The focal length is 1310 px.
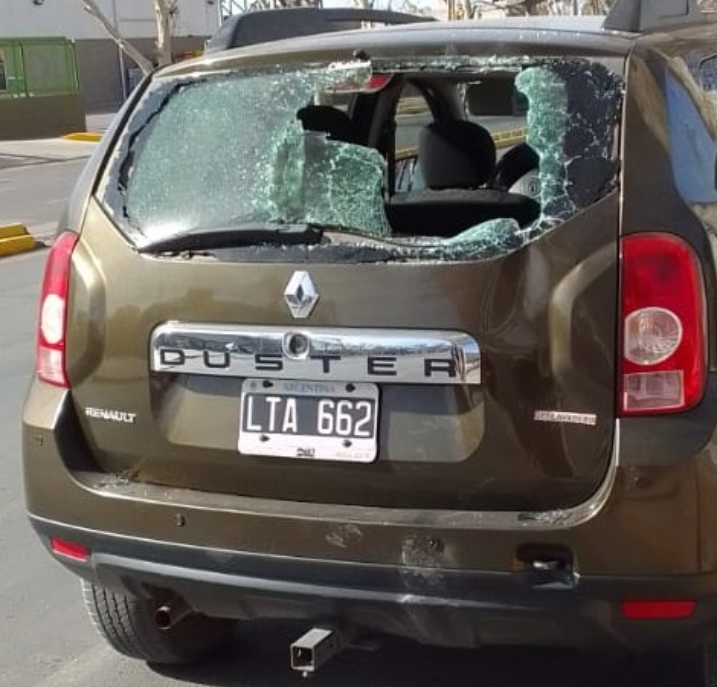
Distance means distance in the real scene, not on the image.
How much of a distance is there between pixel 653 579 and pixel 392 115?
2.13m

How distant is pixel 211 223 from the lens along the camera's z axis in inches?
120

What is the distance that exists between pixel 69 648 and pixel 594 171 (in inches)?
85.6

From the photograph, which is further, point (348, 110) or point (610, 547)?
point (348, 110)

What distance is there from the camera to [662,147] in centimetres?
274

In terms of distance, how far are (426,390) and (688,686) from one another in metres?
1.33

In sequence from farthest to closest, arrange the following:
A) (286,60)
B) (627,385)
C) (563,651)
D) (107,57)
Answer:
1. (107,57)
2. (563,651)
3. (286,60)
4. (627,385)

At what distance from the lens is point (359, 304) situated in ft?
9.17

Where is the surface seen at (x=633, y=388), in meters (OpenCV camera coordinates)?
(0.56, 0.09, 2.66)

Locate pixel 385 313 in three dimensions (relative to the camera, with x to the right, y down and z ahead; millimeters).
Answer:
(57, -63, 2773)

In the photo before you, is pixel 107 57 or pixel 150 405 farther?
pixel 107 57

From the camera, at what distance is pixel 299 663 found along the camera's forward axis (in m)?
2.92

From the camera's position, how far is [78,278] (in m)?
3.16

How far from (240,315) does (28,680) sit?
1.43m

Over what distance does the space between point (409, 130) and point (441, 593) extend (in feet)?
6.64

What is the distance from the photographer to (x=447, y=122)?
394 cm

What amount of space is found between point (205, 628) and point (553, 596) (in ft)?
4.50

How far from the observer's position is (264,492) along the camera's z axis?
9.72 ft

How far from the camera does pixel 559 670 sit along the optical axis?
365 centimetres

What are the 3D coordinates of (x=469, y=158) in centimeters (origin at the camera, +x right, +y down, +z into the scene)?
(33, -55, 385)

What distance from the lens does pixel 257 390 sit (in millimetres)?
2918

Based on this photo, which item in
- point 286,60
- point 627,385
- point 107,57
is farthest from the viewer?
point 107,57

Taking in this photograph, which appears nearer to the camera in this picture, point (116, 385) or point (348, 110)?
point (116, 385)
